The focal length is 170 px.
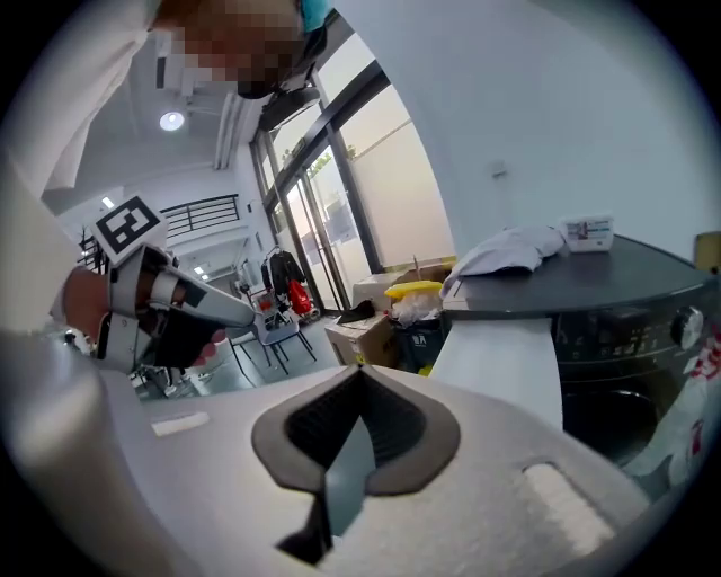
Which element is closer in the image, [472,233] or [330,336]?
[472,233]

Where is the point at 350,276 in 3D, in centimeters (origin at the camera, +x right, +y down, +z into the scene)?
(-11.5, -9.9, 224.6)

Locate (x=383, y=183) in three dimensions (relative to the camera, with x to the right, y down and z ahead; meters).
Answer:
(0.228, -0.960, 1.484)

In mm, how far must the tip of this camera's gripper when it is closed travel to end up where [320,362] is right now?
1801

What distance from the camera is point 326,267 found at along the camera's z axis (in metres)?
2.476

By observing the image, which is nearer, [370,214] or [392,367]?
[392,367]

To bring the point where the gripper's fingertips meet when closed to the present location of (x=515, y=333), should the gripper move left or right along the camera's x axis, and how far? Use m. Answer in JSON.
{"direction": "right", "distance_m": 0.252}

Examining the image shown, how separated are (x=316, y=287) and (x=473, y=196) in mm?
2635

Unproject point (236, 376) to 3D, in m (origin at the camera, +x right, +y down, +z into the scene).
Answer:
(-1.612, 1.213, 1.790)

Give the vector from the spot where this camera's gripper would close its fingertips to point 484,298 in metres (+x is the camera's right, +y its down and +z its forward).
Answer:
(0.244, -0.027, 0.176)

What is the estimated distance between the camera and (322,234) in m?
2.291

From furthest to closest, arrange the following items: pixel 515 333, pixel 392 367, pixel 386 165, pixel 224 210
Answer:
pixel 224 210 → pixel 386 165 → pixel 392 367 → pixel 515 333

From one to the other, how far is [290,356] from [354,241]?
5.339ft

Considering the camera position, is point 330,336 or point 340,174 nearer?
point 330,336

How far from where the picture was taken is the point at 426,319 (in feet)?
2.968

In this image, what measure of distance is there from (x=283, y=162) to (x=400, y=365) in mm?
3103

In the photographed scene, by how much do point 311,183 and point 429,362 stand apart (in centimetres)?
248.6

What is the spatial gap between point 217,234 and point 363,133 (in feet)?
13.135

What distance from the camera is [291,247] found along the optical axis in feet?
10.167

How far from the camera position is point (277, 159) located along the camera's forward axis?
8.466ft

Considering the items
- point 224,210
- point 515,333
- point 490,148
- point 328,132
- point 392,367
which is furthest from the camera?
point 224,210

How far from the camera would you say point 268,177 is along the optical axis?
3.038 metres

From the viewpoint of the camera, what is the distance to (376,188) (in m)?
1.560

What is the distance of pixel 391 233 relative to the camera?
163.9 centimetres

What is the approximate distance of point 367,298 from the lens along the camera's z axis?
1.443 m

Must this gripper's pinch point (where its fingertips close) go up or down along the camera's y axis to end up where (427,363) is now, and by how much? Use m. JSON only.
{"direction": "down", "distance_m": 0.480}

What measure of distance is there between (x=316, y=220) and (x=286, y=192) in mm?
1001
